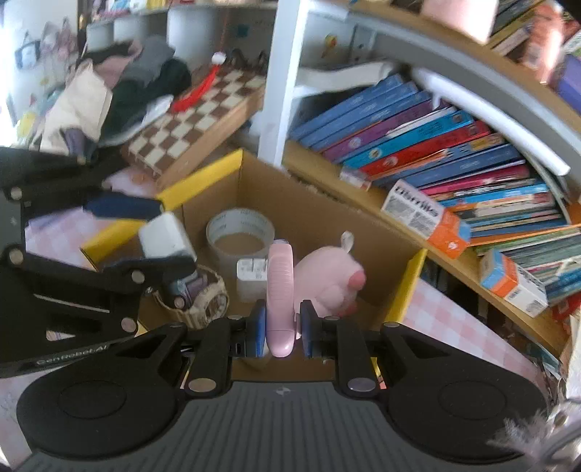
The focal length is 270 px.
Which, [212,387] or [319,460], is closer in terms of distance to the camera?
[319,460]

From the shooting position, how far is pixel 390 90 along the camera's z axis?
0.34 metres

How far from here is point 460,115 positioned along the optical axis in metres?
0.29

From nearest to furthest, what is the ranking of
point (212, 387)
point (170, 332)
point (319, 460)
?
1. point (319, 460)
2. point (212, 387)
3. point (170, 332)

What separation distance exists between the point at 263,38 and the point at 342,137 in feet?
1.48

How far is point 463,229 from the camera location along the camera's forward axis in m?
0.35

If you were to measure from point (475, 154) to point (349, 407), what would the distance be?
0.40 metres

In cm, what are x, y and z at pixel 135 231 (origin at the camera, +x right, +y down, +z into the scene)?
(-13.5, -1.0, 22.5)

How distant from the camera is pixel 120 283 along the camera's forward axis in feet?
0.35

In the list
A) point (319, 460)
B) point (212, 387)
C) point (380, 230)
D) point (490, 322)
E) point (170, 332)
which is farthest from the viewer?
point (490, 322)

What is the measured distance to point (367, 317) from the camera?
306mm

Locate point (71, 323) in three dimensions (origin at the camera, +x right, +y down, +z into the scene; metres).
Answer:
(-0.082, 0.031, 0.078)

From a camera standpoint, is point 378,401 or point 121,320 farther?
point 121,320

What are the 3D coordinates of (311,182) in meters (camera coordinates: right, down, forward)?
(0.049, -0.098, 0.439)

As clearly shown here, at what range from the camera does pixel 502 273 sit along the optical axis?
0.30 metres

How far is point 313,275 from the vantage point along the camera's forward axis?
267mm

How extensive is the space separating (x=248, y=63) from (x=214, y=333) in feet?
2.20

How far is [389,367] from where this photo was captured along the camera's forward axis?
72 mm

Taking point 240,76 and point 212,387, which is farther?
point 240,76

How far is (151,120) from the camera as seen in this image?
42.2cm

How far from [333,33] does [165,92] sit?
1.193 ft

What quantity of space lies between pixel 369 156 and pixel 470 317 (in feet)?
1.01

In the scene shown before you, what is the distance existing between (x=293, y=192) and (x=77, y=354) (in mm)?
262
